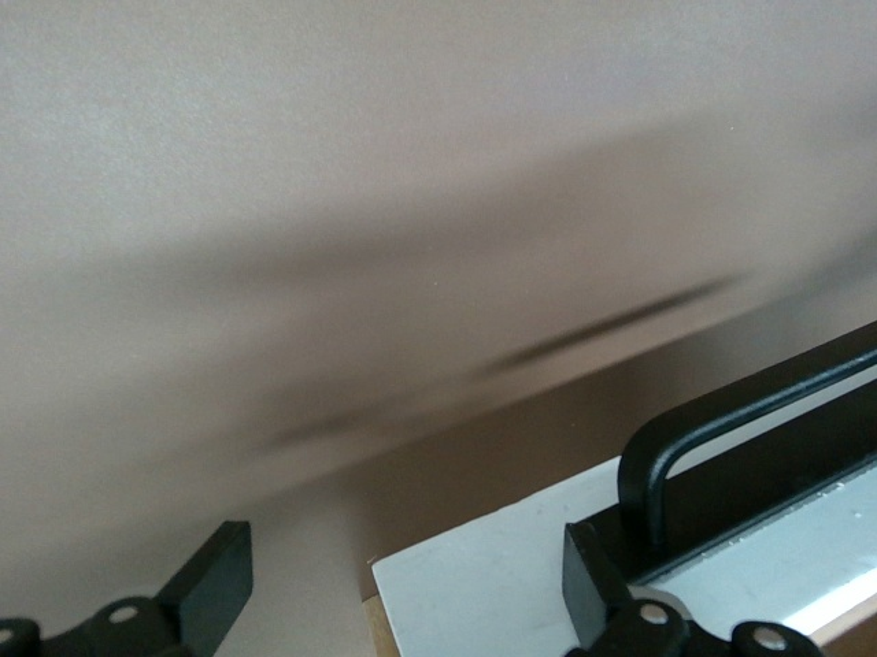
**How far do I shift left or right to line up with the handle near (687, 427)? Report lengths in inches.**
3.3 right

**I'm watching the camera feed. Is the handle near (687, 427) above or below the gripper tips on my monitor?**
above

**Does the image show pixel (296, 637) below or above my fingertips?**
below

